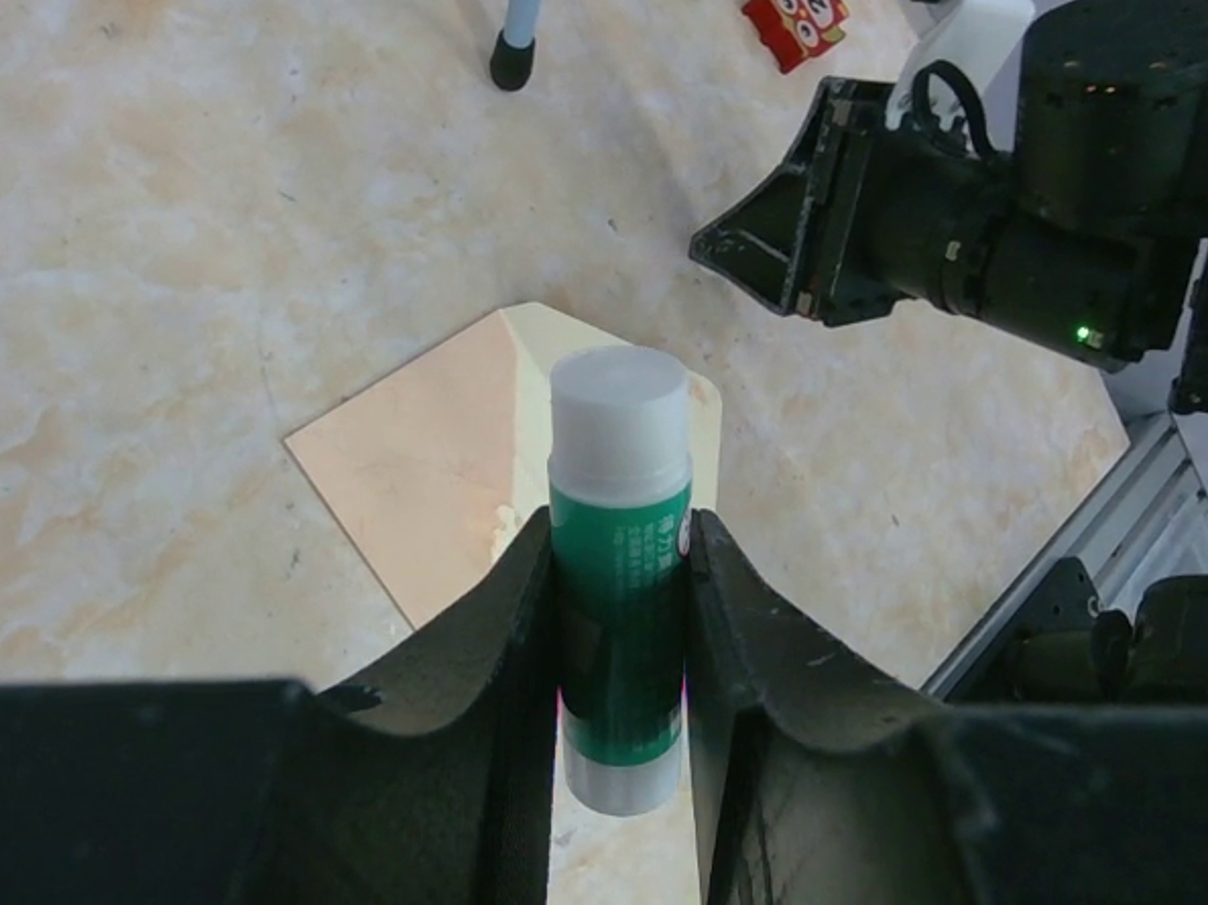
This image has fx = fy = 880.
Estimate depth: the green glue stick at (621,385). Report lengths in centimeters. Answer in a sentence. The depth of the green glue stick at (621,385) is 10.8cm.
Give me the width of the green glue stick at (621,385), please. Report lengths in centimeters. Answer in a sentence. The physical width of the green glue stick at (621,385) comes out to 1.7cm.
